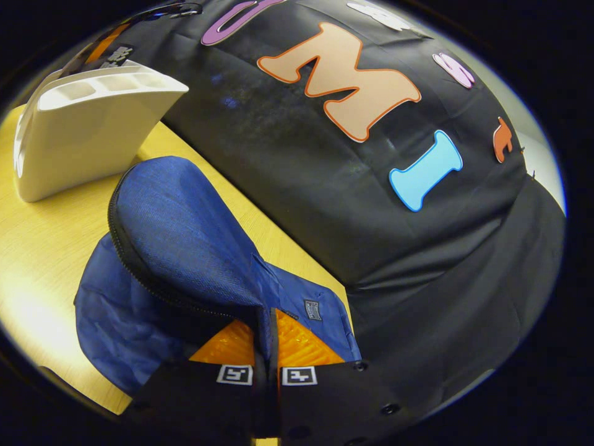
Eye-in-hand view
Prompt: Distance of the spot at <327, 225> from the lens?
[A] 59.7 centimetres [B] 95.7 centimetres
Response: [A]

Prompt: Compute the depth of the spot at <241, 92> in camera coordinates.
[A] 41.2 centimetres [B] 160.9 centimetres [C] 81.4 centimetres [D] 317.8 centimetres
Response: [A]

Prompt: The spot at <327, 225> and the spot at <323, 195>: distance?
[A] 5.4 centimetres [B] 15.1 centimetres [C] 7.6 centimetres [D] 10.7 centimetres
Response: [D]

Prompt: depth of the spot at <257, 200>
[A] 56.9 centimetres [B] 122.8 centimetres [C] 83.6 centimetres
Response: [A]

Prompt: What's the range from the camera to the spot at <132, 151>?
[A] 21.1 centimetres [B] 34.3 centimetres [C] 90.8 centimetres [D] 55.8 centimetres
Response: [A]

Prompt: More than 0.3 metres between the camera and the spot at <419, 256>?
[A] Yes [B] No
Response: [A]

